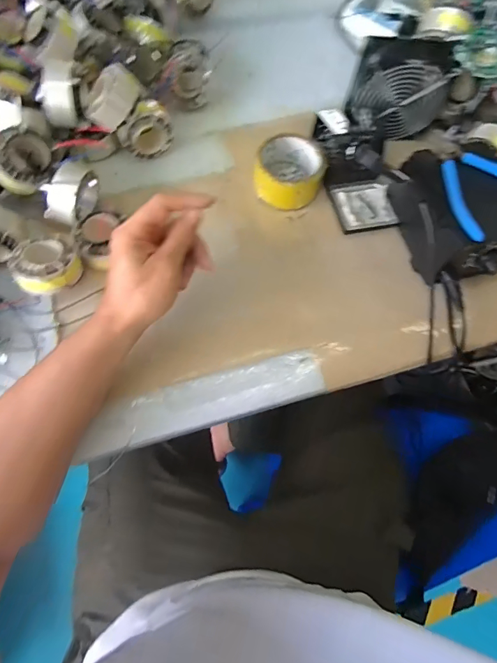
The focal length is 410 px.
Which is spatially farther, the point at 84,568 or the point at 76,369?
the point at 84,568

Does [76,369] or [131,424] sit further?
[131,424]

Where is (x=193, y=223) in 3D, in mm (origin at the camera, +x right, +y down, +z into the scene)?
(-51, -101, 380)

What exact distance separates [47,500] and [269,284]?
316mm

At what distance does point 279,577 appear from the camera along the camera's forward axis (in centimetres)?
48.6

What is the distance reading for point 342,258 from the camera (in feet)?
1.64

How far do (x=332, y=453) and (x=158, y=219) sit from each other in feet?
1.38

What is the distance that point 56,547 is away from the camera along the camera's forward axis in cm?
59.0

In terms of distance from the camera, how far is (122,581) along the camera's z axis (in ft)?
1.55

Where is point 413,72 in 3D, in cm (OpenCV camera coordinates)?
(20.7, -32.4, 50.4)

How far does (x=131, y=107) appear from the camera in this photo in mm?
477

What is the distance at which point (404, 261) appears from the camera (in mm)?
496

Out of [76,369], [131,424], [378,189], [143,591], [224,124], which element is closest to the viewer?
[76,369]

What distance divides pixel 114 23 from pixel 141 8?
5.6 cm

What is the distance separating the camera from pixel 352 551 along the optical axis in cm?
54.2

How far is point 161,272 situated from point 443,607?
44.84 inches

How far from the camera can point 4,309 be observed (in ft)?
1.48

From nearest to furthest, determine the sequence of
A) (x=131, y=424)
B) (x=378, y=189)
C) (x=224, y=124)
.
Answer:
1. (x=131, y=424)
2. (x=378, y=189)
3. (x=224, y=124)

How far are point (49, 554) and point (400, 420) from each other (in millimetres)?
579

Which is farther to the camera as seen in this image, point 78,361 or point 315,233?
point 315,233

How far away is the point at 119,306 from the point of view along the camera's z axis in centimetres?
36.4

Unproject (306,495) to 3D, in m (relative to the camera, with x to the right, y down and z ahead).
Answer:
(0.080, 0.226, 0.563)

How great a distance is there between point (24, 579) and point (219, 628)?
1.128ft
